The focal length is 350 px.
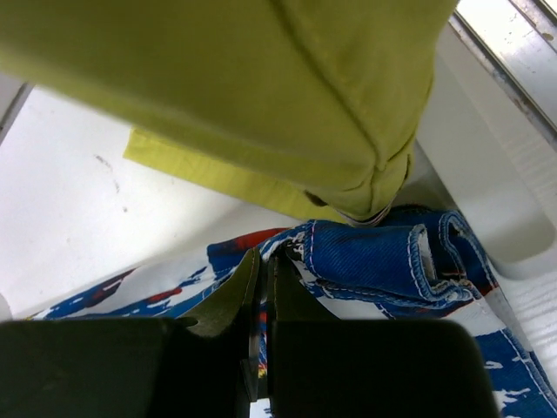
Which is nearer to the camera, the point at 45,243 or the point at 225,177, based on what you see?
the point at 225,177

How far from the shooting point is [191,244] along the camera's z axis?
10.58 inches

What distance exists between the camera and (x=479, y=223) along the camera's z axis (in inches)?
6.38

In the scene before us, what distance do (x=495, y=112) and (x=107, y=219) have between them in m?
0.305

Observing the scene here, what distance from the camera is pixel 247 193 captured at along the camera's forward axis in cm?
23.7

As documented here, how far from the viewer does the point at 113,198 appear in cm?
30.5

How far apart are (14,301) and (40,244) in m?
0.097

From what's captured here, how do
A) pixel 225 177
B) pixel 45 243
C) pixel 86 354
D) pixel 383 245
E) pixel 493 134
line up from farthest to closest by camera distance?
pixel 45 243 > pixel 225 177 > pixel 493 134 > pixel 383 245 > pixel 86 354

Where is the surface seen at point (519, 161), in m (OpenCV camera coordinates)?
(0.115, -0.024, 0.163)

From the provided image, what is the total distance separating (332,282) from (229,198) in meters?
0.127

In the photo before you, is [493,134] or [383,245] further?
[493,134]

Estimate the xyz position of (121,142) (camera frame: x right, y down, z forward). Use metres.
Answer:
(-0.137, -0.060, 0.295)

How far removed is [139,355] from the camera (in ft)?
0.103

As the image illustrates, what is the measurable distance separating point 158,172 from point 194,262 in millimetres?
78

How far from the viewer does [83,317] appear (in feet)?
1.063

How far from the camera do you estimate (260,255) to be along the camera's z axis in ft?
0.430

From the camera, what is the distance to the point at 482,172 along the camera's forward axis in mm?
162

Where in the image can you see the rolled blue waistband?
(392, 261)
